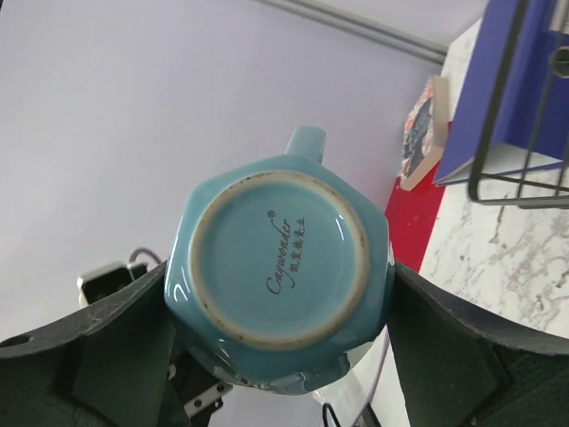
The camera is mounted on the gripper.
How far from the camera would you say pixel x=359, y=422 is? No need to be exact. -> around 25 inches
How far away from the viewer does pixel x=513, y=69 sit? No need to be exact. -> around 14 inches
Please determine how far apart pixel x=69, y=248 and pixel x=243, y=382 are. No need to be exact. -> around 33 inches
